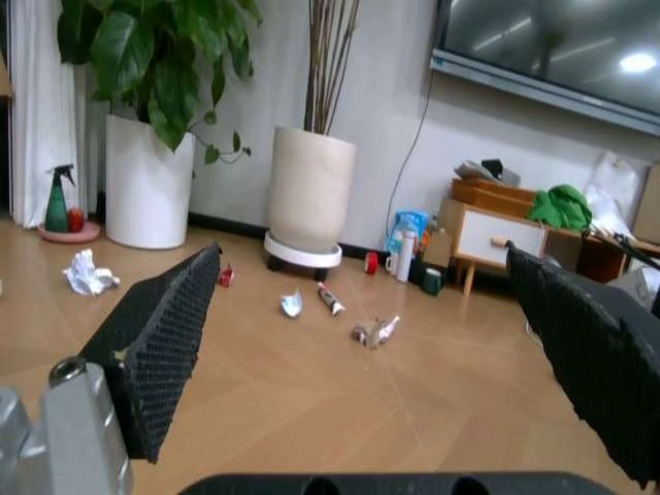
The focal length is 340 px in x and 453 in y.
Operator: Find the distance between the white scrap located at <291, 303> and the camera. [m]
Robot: about 1.22 m
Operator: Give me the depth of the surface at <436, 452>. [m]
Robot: about 0.76 m
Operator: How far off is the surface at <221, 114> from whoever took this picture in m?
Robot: about 1.87 m
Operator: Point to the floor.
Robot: <310, 402>
